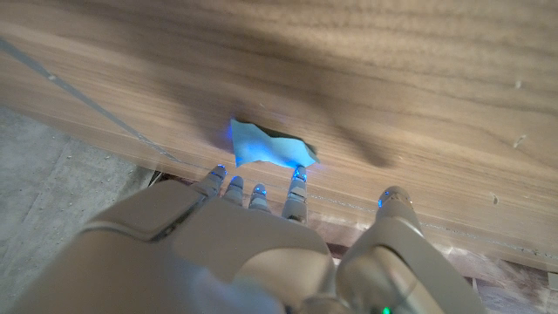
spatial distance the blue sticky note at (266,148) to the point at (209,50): 0.084 m
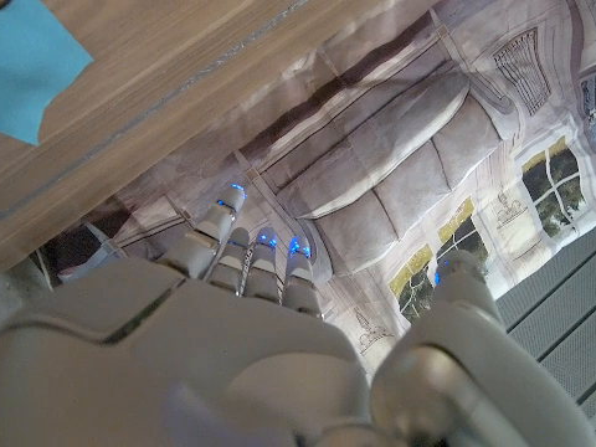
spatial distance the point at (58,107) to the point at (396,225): 0.617 m
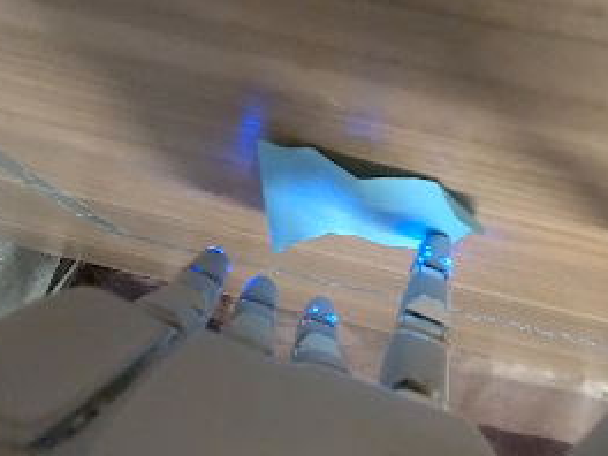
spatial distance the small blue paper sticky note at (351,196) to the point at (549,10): 0.090 m
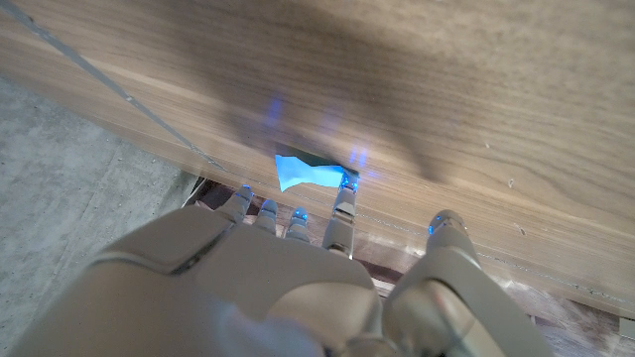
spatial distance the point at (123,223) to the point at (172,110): 0.494 m
